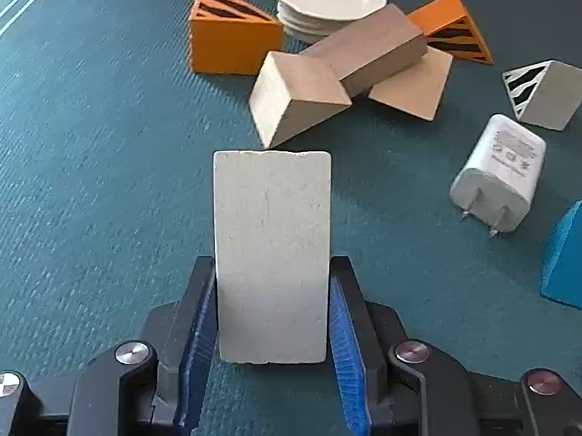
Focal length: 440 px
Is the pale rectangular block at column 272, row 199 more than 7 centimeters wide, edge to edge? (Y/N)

N.

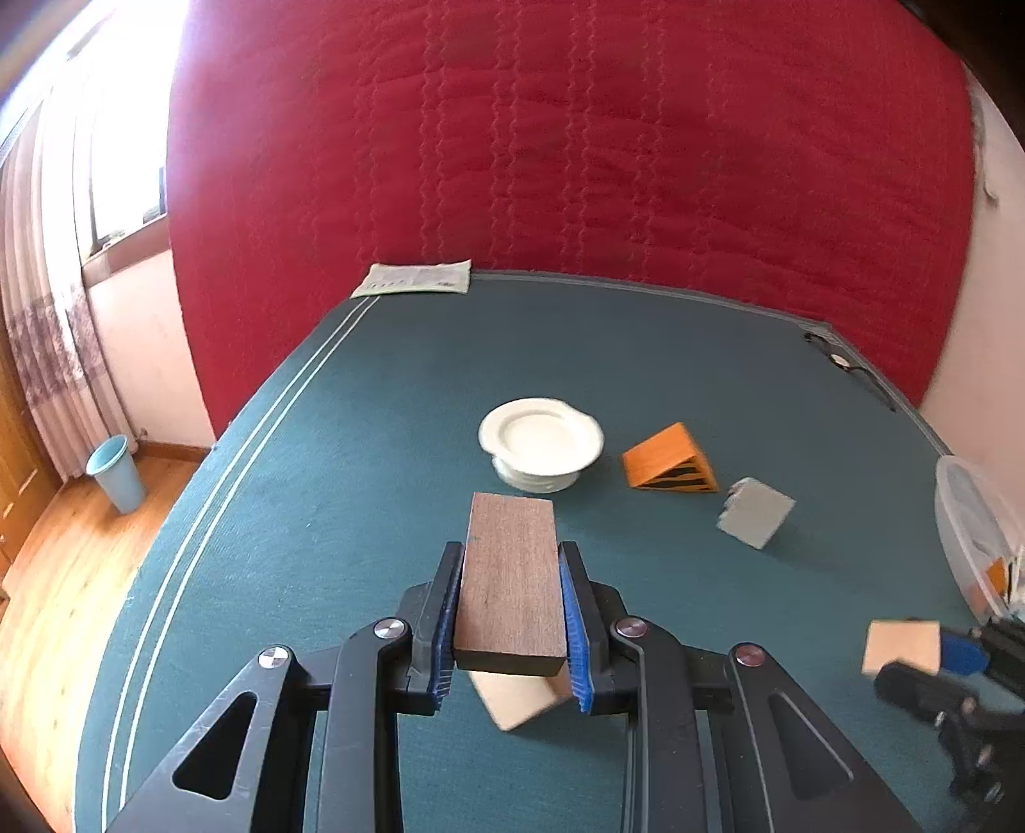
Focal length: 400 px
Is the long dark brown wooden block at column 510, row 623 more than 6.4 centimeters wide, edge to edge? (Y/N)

N.

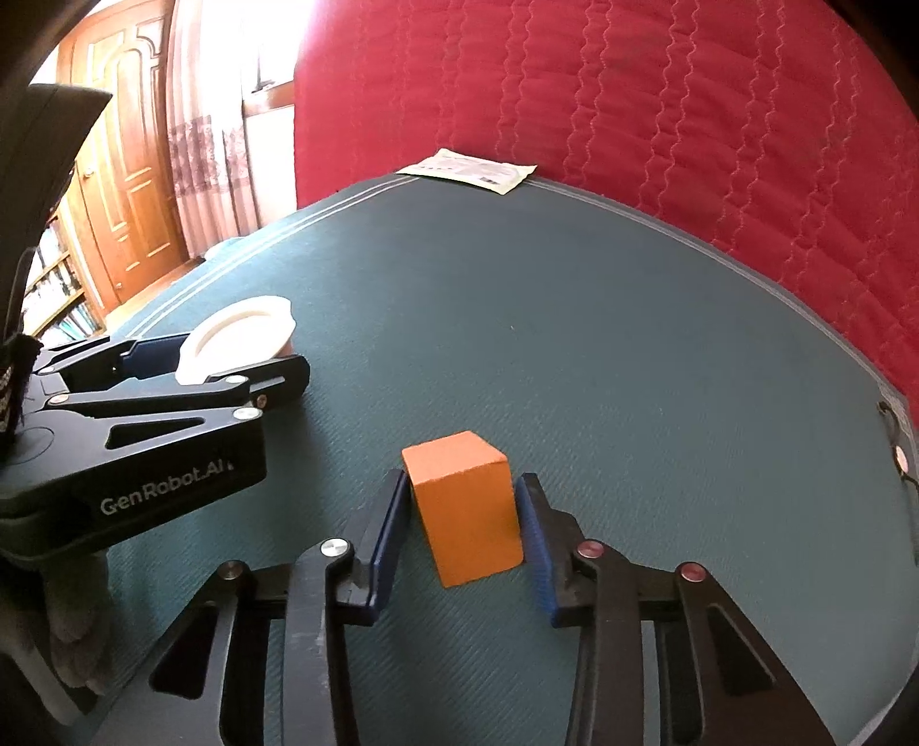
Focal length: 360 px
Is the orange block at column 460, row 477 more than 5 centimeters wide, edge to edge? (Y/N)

N.

